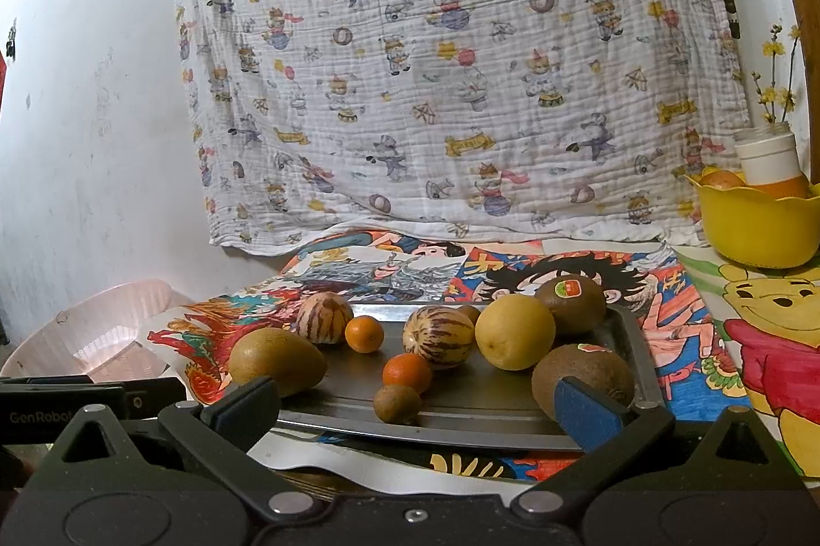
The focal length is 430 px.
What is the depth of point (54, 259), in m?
1.221
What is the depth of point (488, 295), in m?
0.452
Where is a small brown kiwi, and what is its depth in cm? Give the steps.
Location: (398, 402)
Edge pixels: (373, 404), (421, 404)
Size in pixels = 421 - 373 = 48 px
Actual size ≈ 3.0 cm
Depth = focal length × actual size / size in pixels = 430 × 3.0 / 48 = 26.9 cm
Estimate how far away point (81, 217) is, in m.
1.055
